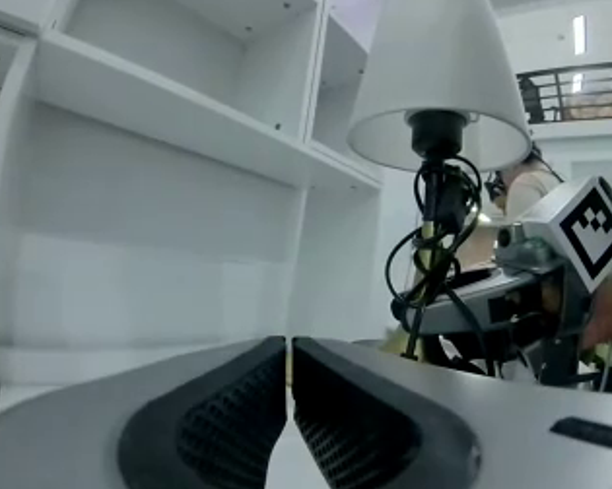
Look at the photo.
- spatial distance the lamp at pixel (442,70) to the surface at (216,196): 0.552 m
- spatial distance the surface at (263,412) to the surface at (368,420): 0.039 m
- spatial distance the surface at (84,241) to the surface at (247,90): 0.456 m
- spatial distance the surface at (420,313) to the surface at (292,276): 0.652 m
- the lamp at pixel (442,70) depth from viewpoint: 0.175 m
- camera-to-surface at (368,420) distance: 0.076 m
